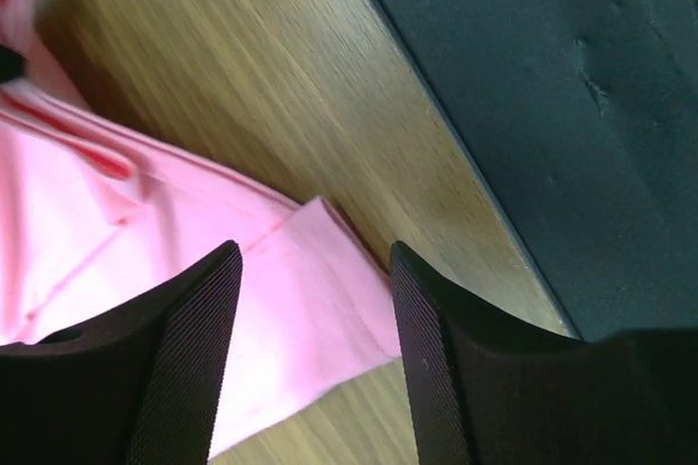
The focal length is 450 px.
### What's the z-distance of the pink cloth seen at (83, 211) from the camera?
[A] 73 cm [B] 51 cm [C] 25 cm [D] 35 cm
[C] 25 cm

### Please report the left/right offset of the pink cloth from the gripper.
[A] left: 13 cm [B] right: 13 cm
[A] left: 13 cm

